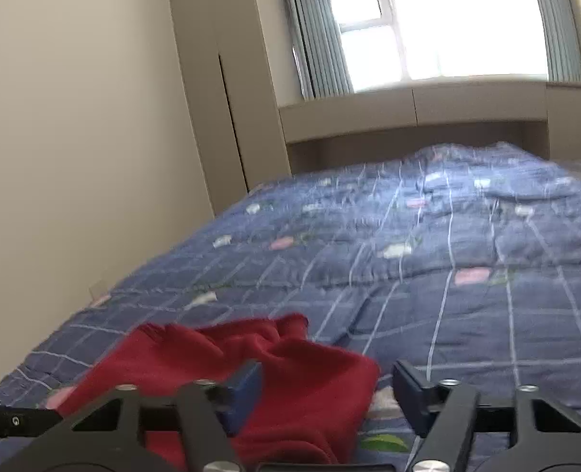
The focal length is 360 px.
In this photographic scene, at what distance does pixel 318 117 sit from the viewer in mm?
1798

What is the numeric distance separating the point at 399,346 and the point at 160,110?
6.146 feet

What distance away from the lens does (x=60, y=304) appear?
1171 mm

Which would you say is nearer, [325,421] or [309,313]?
[325,421]

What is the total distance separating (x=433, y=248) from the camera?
1.551 feet

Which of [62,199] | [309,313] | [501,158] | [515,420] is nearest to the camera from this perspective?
[515,420]

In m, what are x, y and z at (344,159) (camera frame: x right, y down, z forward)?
(0.298, -0.443, 2.007)

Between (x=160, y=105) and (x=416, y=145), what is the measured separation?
4.561 ft

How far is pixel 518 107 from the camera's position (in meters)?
1.401

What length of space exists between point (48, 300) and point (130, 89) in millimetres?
1071

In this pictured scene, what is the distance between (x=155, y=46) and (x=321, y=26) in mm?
1011

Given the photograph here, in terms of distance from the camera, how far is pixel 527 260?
37.2 centimetres

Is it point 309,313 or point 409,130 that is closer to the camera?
point 309,313

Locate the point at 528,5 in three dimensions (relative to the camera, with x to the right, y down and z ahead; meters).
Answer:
(1.434, -1.560, 1.558)

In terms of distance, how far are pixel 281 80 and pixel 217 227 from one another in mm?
1344

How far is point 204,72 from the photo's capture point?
1.891 meters

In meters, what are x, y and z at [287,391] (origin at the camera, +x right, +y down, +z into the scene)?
(-0.004, 0.104, 0.225)

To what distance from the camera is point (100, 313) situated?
517 mm

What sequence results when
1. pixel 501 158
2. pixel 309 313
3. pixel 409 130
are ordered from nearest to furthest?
1. pixel 309 313
2. pixel 501 158
3. pixel 409 130

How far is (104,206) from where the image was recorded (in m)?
1.433

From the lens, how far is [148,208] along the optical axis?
168.0cm

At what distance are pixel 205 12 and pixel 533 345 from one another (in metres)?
2.189
